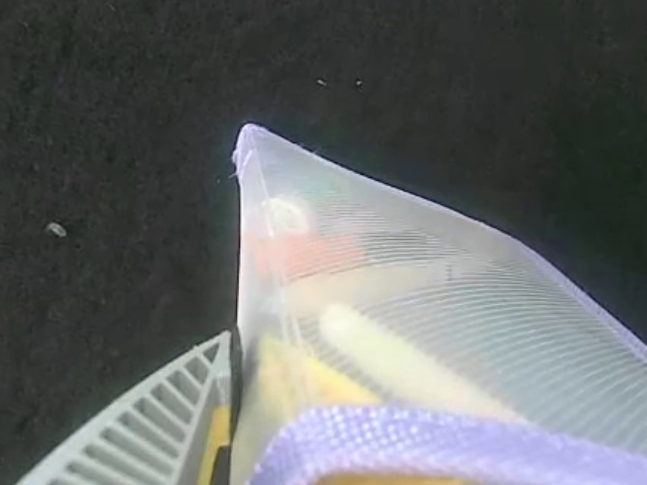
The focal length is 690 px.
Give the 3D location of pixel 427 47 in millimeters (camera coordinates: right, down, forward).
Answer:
(44, -83, 294)

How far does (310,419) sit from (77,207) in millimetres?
208

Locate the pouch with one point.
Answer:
(479, 322)

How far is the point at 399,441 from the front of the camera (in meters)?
0.09

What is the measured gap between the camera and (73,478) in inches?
3.47

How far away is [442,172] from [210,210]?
99 mm

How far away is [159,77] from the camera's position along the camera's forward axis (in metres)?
0.28

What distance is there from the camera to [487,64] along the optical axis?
0.977 ft

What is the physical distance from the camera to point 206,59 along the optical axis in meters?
0.28

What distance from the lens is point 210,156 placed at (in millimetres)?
281

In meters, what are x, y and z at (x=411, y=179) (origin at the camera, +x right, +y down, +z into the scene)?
(0.038, -0.027, 0.293)

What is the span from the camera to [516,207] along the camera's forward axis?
30.0cm

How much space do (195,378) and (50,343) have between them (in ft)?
0.59

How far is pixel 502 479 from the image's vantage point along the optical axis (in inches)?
3.58

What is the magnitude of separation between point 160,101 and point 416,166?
10.9cm
